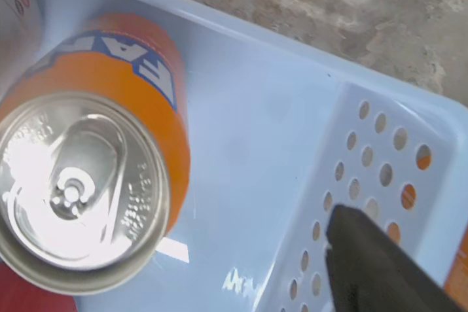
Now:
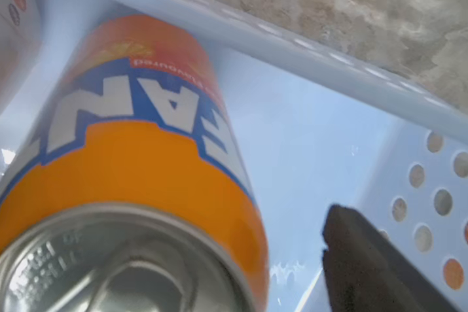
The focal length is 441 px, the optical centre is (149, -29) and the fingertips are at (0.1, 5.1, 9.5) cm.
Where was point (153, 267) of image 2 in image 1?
[98, 136]
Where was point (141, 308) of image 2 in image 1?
[92, 163]
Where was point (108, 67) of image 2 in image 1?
[82, 35]
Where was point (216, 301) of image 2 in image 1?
[141, 161]
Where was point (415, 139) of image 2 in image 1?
[351, 112]
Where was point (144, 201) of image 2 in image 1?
[92, 90]
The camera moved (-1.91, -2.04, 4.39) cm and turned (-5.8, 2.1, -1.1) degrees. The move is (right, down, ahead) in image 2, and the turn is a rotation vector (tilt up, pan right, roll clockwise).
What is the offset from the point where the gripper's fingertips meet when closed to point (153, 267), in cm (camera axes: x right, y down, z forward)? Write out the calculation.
Same point in image 1: (98, 136)
Lens distortion: small
Corrected for the turn = (98, 136) rotated by (5.8, -2.1, 1.1) degrees = (81, 86)
Parallax in y = 86 - 267 = -181 px
Pixels from centre = 86 - (-29) = 115 px
Depth = (focal length * move down - pixels from centre * move ahead) / parallax = (441 * (-2.04) - 115 * 4.39) / (-181) = (-899.64 - 504.85) / (-181) = -1404.49 / (-181) = 7.8 cm
Right of the camera: about 0.1 cm
Down from the camera: about 4.8 cm
From the fingertips = (right, down, depth) - fingertips = (0.1, 4.8, 7.8) - (0.1, 5.1, 9.5) = (0.0, -0.3, -1.7) cm
Is that point where the fingertips would close? maybe
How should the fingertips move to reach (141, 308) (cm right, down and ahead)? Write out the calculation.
Same point in image 1: (92, 163)
Lens distortion: small
Corrected for the turn = (92, 163) rotated by (5.8, -2.1, 1.1) degrees = (75, 112)
Parallax in y = 112 - 308 = -196 px
Pixels from centre = 112 - (-29) = 141 px
Depth = (focal length * move down - pixels from centre * move ahead) / parallax = (441 * (-2.04) - 141 * 4.39) / (-196) = (-899.64 - 618.99) / (-196) = -1518.63 / (-196) = 7.7 cm
Right of the camera: about -0.1 cm
Down from the camera: about 5.5 cm
From the fingertips = (right, down, depth) - fingertips = (-0.1, 5.5, 7.7) - (0.1, 5.1, 9.5) = (-0.2, 0.4, -1.8) cm
Is that point where the fingertips would close? yes
